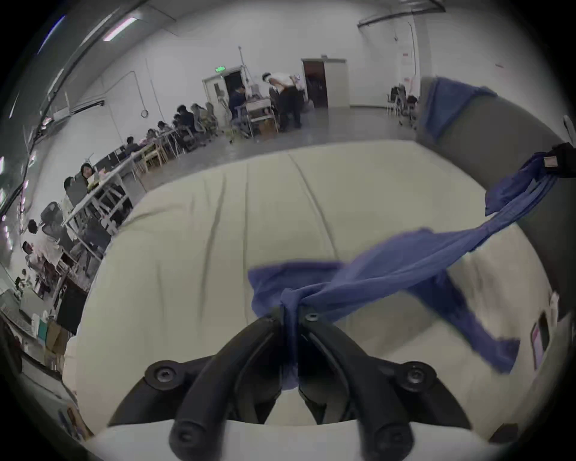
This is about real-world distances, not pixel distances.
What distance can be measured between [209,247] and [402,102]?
16.563ft

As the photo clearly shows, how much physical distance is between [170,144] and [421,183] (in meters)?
5.271

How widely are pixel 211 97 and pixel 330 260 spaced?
7048mm

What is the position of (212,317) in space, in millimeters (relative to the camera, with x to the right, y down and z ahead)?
(-163, 188, 317)

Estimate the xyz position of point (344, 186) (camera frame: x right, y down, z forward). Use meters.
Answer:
(0.203, -0.161, 0.583)

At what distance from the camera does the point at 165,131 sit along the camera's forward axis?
336.8cm

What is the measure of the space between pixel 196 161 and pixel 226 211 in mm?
3121

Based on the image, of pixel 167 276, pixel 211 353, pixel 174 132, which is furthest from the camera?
pixel 174 132

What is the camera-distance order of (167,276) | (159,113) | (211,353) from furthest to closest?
(159,113) → (167,276) → (211,353)

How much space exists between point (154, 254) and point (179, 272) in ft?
0.573

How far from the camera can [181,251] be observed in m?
0.471

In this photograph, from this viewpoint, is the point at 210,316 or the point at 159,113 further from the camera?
the point at 159,113

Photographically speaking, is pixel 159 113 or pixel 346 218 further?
pixel 159 113

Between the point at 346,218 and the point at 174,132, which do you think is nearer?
the point at 346,218

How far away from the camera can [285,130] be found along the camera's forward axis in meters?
3.343

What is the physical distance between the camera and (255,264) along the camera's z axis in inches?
15.85

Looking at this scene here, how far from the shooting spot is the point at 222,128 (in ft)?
14.260

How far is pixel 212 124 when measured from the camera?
13.344ft

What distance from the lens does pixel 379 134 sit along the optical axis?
8.795ft

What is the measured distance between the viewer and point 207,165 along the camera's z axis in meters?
2.543

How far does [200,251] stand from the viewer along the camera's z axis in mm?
457

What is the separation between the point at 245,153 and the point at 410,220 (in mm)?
2708

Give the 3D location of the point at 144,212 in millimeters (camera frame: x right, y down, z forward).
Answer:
(-785, -100, 715)
